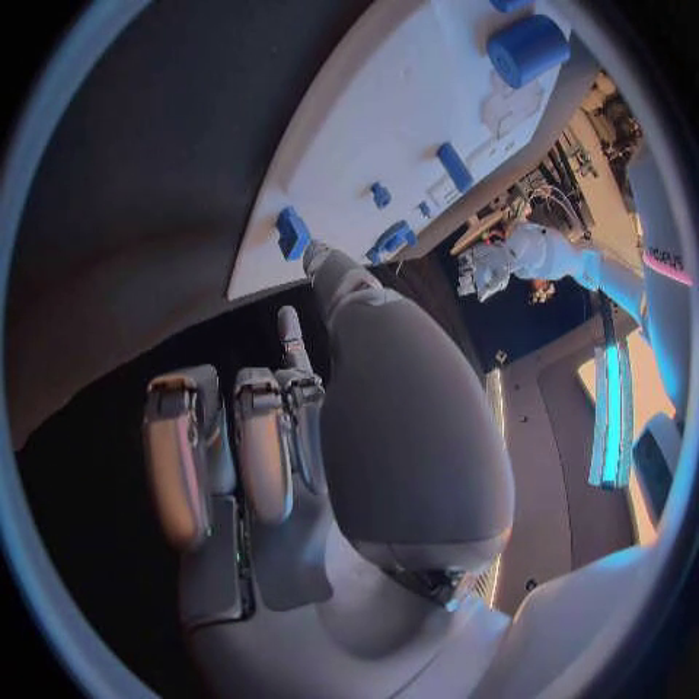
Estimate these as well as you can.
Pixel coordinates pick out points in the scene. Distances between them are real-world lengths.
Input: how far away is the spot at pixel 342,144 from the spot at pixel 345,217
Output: About 96 mm
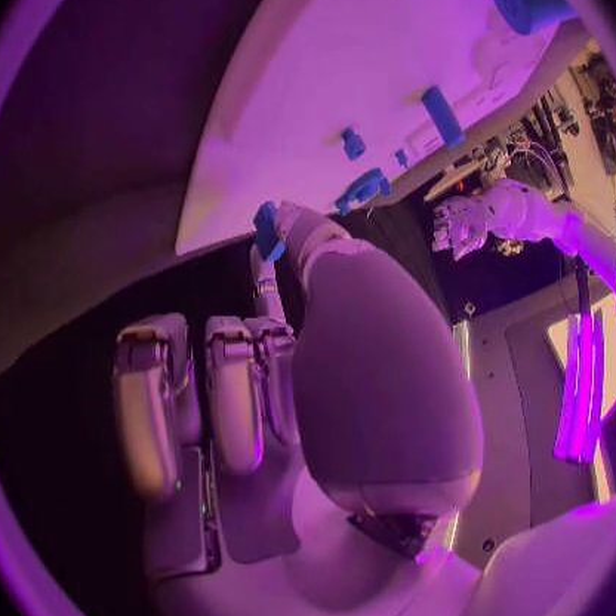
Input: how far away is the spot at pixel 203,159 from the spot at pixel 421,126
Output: About 227 mm
